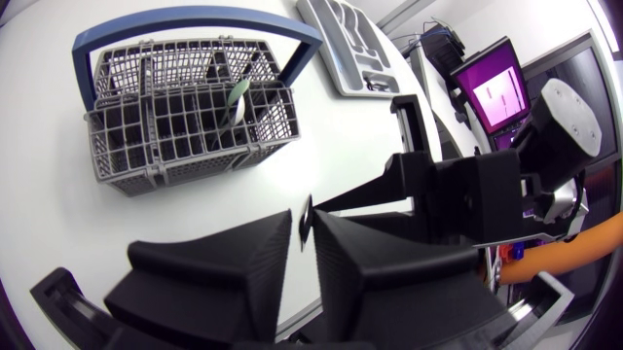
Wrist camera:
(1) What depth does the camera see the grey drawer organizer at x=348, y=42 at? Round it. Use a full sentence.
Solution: The range from the camera to the grey drawer organizer at x=348, y=42 is 20 inches.
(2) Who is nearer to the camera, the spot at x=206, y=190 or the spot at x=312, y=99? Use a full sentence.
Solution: The nearer to the camera, of the spot at x=206, y=190 and the spot at x=312, y=99, is the spot at x=206, y=190.
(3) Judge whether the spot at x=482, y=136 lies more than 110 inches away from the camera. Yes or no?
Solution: No.
